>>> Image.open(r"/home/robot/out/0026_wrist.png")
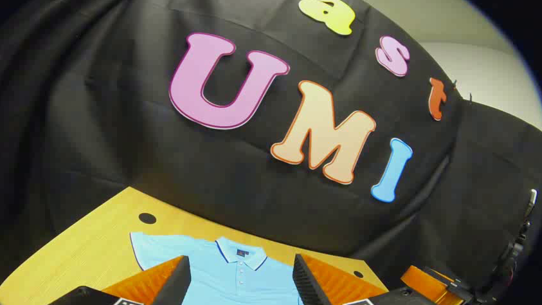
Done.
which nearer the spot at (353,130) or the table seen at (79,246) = the table seen at (79,246)
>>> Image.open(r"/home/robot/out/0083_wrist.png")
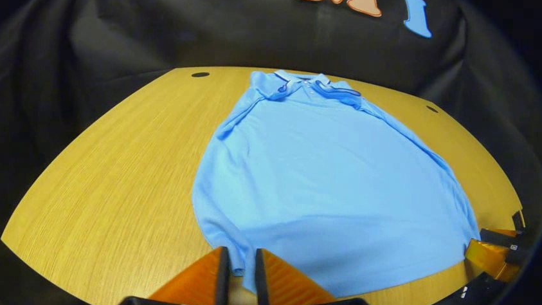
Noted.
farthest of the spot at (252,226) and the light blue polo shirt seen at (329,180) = the light blue polo shirt seen at (329,180)
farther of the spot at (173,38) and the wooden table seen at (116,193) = the spot at (173,38)
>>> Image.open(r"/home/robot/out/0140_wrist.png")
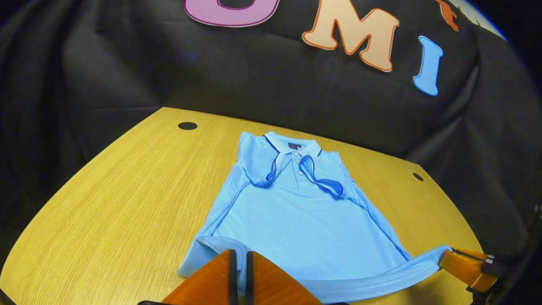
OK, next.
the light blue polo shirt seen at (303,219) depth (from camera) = 30.5 centimeters
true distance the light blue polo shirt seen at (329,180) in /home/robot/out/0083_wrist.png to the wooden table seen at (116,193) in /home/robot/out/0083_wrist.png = 23.0 centimeters
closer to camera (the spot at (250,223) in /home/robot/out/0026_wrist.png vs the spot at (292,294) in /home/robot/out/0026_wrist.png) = the spot at (292,294) in /home/robot/out/0026_wrist.png
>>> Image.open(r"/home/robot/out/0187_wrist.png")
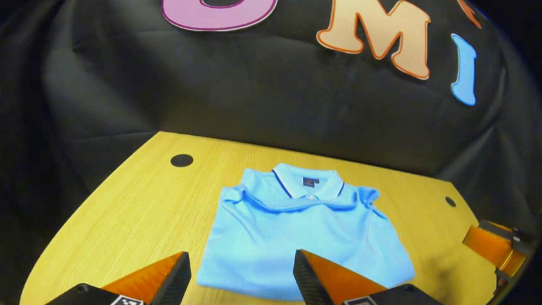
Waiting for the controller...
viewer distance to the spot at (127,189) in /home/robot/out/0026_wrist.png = 55.2 centimeters
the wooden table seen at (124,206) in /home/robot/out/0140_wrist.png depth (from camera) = 23.2 centimeters
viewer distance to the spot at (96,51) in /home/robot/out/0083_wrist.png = 45.3 centimeters
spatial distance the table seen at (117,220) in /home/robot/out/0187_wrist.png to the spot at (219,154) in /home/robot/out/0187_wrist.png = 29.0 centimeters
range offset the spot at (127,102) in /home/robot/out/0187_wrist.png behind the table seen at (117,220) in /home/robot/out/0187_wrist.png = 20.7 centimeters
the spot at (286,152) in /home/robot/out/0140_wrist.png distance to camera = 49.2 centimeters
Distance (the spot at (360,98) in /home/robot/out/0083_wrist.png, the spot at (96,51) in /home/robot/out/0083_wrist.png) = 85.9 centimeters
